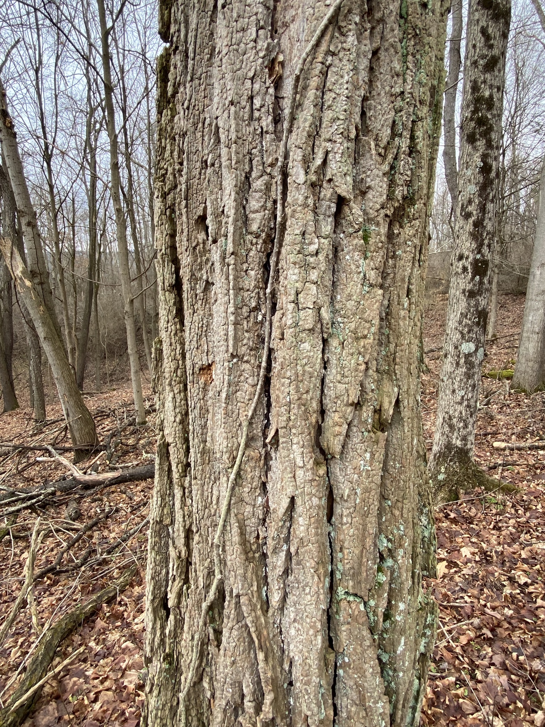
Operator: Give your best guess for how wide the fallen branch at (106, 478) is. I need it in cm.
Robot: I'd put it at 10.8cm.
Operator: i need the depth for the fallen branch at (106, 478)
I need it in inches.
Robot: Somewhere near 130.2in.
